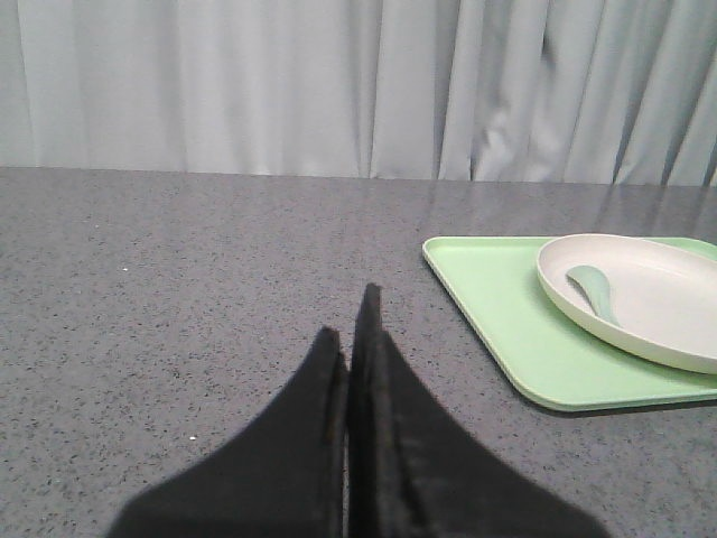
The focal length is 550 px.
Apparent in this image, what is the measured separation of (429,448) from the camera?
0.073 metres

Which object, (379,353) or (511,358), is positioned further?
(511,358)

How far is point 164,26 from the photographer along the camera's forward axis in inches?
26.56

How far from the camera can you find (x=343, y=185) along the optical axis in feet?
2.538

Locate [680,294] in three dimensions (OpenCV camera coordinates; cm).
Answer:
(32.3, 5.0, 55.8)

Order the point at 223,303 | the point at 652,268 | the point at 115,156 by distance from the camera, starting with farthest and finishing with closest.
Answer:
the point at 115,156
the point at 652,268
the point at 223,303

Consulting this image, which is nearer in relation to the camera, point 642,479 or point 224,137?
point 642,479

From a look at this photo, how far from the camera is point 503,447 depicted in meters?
0.348

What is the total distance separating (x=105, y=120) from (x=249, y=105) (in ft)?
0.591

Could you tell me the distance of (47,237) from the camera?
54.1 centimetres

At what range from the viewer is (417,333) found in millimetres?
453

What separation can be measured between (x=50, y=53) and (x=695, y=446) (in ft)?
2.459

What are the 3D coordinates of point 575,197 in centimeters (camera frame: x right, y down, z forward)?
(32.4, -6.9, 82.8)

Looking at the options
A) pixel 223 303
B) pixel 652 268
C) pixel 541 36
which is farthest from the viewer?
pixel 541 36

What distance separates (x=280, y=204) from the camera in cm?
68.4

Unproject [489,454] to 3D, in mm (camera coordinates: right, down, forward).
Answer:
(17, 28, 73)

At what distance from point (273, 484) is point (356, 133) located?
742 millimetres

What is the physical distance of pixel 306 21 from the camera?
704 millimetres

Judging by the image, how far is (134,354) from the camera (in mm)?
394

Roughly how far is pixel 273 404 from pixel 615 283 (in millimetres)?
548

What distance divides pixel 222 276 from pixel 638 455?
0.356 meters

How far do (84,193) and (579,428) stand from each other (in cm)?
57.5

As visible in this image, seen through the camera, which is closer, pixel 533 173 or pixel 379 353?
pixel 379 353
